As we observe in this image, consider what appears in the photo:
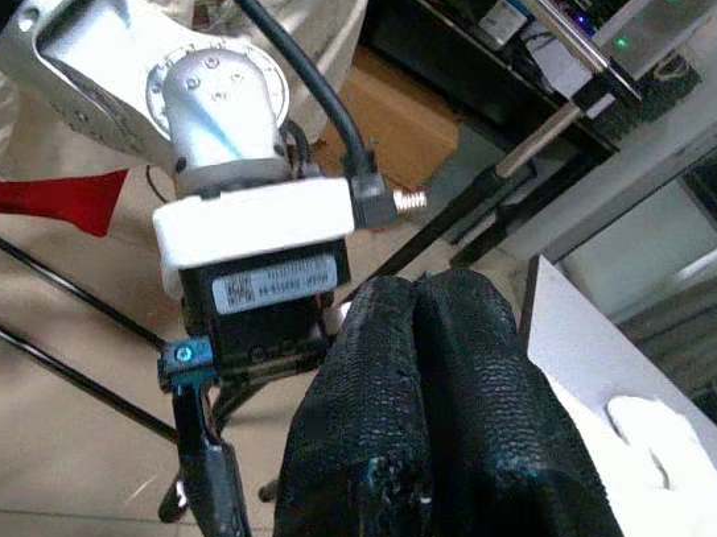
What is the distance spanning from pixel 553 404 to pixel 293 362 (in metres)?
0.109

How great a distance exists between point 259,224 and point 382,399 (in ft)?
0.249

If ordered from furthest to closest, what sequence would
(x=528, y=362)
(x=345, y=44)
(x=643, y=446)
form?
(x=345, y=44) → (x=643, y=446) → (x=528, y=362)

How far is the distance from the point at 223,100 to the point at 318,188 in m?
0.076

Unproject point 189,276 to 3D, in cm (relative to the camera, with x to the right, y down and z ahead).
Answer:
(-4.3, 0.2, 13.5)

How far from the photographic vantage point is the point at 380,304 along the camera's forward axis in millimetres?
81

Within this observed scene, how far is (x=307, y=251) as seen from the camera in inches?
5.43

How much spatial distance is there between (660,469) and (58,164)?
71.8cm

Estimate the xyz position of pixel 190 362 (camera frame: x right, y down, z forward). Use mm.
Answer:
(-51, 28, 165)

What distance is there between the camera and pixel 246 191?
0.128 meters

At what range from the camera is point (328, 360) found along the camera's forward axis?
0.240 ft

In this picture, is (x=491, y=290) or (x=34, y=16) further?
(x=34, y=16)

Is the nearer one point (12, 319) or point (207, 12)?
point (207, 12)

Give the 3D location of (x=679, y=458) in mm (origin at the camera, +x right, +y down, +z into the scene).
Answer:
(301, 178, 504)

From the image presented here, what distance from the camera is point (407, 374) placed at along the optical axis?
0.066m

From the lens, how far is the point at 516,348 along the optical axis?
71 millimetres

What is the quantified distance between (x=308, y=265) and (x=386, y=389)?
0.079 metres

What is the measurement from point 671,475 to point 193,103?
1.682ft

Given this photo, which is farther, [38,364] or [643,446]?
[38,364]

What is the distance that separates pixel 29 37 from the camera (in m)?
0.194

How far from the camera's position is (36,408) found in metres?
0.890

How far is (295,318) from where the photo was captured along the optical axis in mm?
155

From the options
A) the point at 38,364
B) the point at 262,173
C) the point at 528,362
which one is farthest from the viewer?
the point at 38,364
